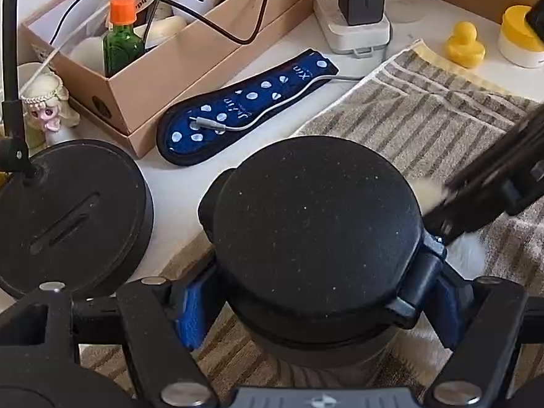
**Question:** Locate a black container and estimate the distance from the camera (centimetres).
**Answer:** (317, 230), 11 cm

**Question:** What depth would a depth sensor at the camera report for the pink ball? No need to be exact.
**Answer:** pink ball not visible

**Question:** Give the pixel coordinates of a white power strip.
**Answer:** (354, 31)

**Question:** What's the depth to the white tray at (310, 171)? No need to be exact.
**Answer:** not found

**Question:** Would you mind estimating how wide the yellow duck is? No need to be exact.
**Answer:** approximately 4 cm

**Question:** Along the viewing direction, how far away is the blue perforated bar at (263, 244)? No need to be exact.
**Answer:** can't see any blue perforated bar

